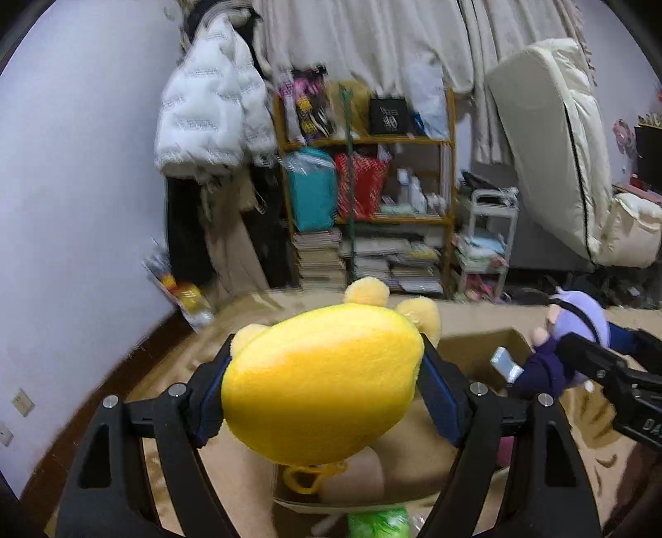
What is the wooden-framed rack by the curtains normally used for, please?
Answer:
Storing things on its shelves.
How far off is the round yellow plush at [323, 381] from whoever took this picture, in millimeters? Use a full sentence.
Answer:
The distance between the camera and the round yellow plush at [323, 381] comes out to 77mm.
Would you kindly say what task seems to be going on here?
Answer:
A gripper seems to be moving a yellow plush toy into or out of an open box.
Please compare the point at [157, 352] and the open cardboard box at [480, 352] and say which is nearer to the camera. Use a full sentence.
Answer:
Of the point at [157, 352] and the open cardboard box at [480, 352], the camera is closer to the open cardboard box at [480, 352].
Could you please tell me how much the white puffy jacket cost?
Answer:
Sorry, the photo can't show that.
